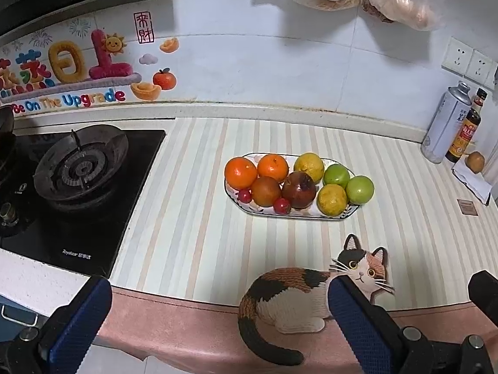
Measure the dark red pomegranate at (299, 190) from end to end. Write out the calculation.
Physical size: about 6.3 cm
Edges: (287, 176), (311, 203)
Size in pixels = sqrt((311 - 287)^2 + (203 - 176)^2) = 36 px
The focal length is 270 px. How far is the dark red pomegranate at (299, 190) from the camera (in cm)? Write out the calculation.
Depth = focal length * physical size / size in pixels = 270 * 6.3 / 36 = 47.2 cm
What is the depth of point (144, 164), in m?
0.586
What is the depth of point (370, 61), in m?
0.487
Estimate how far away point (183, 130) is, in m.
0.663
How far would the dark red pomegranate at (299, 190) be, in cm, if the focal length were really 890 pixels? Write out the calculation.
Depth = focal length * physical size / size in pixels = 890 * 6.3 / 36 = 155.8 cm
